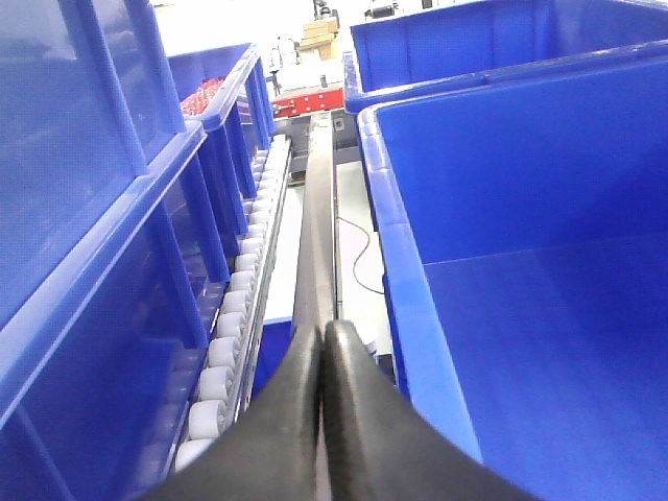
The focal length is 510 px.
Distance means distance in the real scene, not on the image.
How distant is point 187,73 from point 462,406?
823 mm

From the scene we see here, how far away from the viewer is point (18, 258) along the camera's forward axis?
230 millimetres

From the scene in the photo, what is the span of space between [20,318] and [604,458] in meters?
0.317

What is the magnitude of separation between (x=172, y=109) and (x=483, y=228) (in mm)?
289

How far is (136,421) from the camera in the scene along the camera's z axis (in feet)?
1.077

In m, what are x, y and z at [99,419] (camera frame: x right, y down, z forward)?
(-0.124, 0.107, 0.290)

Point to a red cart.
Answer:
[308,101]

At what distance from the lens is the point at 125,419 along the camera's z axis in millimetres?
317

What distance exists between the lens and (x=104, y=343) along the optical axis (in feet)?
0.989

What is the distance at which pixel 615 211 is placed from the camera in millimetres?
461

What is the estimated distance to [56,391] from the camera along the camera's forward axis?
0.253 metres

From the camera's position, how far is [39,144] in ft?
0.831

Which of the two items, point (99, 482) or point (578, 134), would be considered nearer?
point (99, 482)

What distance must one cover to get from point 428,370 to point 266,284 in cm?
47.2

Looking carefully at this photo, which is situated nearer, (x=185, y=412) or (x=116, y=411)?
(x=116, y=411)

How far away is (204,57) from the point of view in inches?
34.50

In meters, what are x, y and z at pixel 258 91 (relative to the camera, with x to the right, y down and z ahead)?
(-0.101, -0.214, 0.815)

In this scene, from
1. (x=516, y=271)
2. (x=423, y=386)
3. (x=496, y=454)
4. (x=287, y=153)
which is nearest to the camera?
(x=423, y=386)
